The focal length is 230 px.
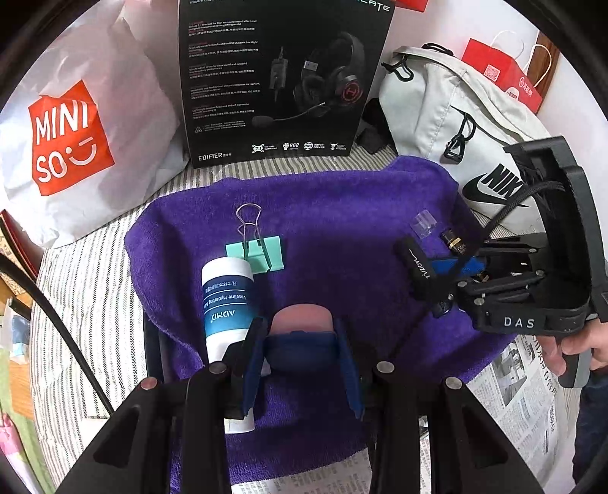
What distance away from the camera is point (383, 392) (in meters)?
0.068

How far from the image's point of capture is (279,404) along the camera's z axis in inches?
5.16

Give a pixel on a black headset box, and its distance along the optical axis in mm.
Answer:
(281, 80), 181 mm

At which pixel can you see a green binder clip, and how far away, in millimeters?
(262,253), 172 millimeters

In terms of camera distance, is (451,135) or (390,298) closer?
(390,298)

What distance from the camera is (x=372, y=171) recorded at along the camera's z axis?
0.221m

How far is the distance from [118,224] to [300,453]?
26.8cm

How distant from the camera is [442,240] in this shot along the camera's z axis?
227 millimetres

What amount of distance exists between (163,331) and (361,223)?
0.193 meters

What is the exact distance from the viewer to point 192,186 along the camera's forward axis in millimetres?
230

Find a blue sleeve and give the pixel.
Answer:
(594, 412)

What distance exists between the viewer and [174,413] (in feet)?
0.201

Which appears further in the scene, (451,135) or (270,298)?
(451,135)

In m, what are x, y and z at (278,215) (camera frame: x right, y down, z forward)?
(-0.020, -0.044, 0.208)

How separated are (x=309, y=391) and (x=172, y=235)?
0.520 feet

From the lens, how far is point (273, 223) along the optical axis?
0.675 feet

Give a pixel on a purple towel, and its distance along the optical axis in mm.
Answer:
(342, 205), 224 mm

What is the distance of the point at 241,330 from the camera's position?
123 mm

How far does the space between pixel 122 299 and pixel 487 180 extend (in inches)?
17.18

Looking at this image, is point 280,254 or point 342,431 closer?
point 342,431

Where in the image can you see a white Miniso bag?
(76, 144)

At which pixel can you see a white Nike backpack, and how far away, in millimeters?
[456,122], 194 millimeters

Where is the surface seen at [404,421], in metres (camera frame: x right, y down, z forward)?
(0.030, 0.045, 0.051)
